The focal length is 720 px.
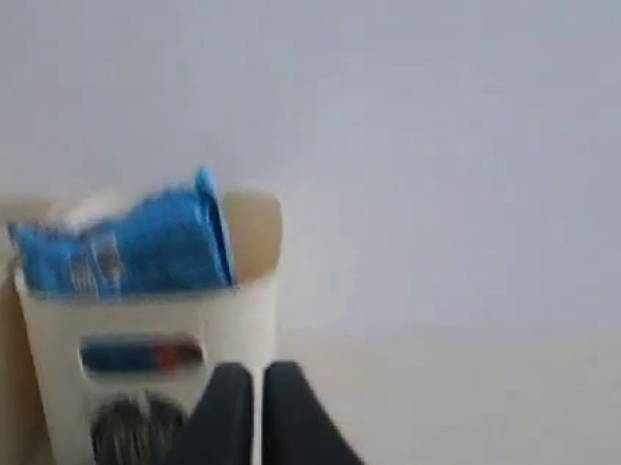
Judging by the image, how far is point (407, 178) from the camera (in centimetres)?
65.9

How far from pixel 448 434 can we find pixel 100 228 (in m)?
0.296

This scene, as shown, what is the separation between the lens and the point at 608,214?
26.47 inches

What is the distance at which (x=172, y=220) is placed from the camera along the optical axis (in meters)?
0.474

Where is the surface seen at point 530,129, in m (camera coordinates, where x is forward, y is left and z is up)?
(0.646, -0.192, 0.090)

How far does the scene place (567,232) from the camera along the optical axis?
67.7 cm

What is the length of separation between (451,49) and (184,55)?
9.00 inches

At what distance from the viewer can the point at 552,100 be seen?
639mm

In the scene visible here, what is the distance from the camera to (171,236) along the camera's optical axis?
18.75 inches

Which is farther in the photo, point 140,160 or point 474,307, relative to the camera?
point 474,307

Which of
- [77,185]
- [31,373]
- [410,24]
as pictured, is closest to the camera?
[31,373]

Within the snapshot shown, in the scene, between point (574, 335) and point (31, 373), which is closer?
point (31, 373)

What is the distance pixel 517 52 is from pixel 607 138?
112 millimetres

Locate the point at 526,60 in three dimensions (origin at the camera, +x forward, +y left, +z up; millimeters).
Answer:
(627, -182, 146)

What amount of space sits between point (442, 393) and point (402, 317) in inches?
4.36

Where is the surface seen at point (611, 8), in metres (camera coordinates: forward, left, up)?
(0.614, -0.247, 0.185)

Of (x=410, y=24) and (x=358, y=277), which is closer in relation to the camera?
(x=410, y=24)

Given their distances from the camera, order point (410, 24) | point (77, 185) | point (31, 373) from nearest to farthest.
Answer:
point (31, 373)
point (410, 24)
point (77, 185)

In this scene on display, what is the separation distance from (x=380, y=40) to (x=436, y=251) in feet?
0.657

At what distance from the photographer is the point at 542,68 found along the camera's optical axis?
2.064 feet

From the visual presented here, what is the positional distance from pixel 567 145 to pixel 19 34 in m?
0.486

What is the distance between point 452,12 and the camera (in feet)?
2.007

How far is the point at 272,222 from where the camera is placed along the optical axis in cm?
62.0
